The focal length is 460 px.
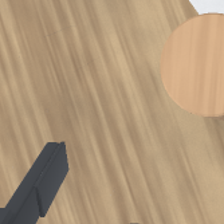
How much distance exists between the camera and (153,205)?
0.297 metres

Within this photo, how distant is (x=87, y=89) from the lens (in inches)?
12.47

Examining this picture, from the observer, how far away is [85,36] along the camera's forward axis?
0.319m

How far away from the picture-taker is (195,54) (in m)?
0.210

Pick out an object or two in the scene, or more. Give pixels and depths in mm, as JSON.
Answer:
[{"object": "cylinder", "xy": [215, 67], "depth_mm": 206}]

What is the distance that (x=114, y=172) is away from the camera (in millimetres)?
307
